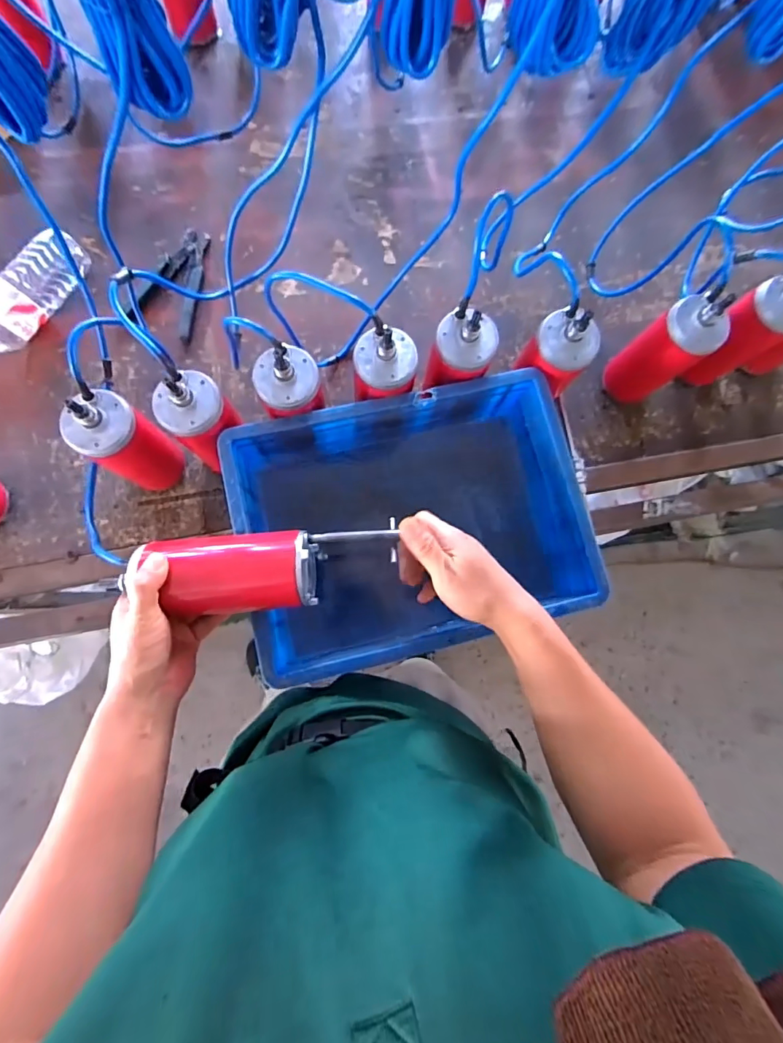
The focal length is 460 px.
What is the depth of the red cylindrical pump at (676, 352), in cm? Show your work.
Edge pixels: (608, 396), (733, 295)
Actual size: about 22.4 cm
Size in the image = sqrt((733 - 608)^2 + (396 - 295)^2) = 161 px
Depth = focal length * actual size / size in the image = 460 * 22.4 / 161 = 64.0 cm
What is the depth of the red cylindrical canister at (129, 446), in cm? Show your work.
Edge pixels: (65, 402), (182, 479)
Actual size: about 17.5 cm
Size in the image = sqrt((182 - 65)^2 + (479 - 402)^2) = 140 px
Depth = focal length * actual size / size in the image = 460 * 17.5 / 140 = 57.5 cm
